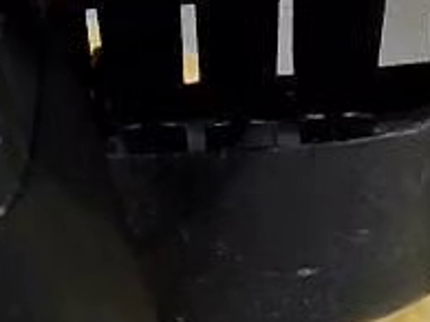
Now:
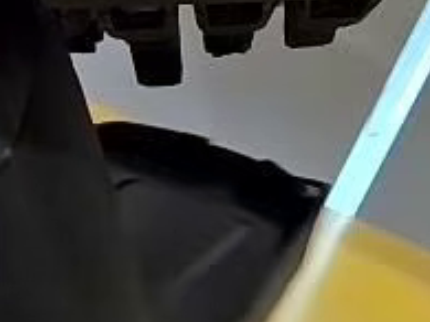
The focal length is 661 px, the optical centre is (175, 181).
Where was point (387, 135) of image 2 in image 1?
out of view
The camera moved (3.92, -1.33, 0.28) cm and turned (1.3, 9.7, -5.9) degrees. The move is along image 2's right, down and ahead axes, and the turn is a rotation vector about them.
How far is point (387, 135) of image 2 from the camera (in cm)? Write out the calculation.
Same point in image 1: out of view, so can't triangulate
Estimated depth ≈ 72.1 cm
